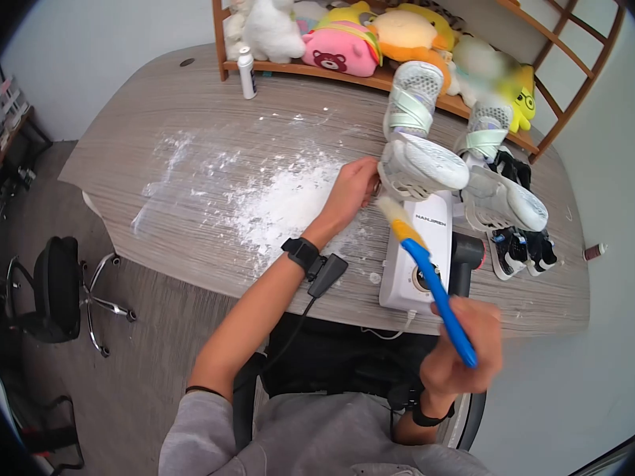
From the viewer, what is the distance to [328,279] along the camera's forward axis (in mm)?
348

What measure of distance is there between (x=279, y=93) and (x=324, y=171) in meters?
0.276

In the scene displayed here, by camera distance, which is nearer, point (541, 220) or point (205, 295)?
point (541, 220)

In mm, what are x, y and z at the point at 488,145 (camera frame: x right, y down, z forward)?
(278, -150, 304)

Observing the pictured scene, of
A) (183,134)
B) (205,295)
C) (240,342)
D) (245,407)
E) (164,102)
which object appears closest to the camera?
(240,342)

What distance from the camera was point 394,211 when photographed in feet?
0.736

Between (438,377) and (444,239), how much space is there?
0.230 m

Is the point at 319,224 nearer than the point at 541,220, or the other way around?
the point at 541,220

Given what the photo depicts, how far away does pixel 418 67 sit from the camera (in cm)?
26.3

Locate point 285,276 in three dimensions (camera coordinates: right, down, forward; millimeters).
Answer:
(-44, 53, 331)

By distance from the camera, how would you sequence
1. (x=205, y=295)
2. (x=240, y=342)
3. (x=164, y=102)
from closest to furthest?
(x=240, y=342) → (x=164, y=102) → (x=205, y=295)

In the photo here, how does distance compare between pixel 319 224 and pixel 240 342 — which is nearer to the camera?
pixel 240 342

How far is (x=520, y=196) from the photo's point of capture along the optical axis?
188 millimetres

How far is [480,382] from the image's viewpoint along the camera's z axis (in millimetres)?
132

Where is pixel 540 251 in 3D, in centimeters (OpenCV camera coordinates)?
(48.5, 3.2, 36.5)

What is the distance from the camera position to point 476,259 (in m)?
0.357

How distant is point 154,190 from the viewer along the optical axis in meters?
0.428

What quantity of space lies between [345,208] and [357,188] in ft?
0.111

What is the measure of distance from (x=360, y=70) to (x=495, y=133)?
0.337 meters

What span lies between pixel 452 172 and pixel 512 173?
451mm

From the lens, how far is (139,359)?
0.926 meters

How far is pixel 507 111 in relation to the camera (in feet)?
0.833

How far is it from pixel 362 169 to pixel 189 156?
1.222 ft
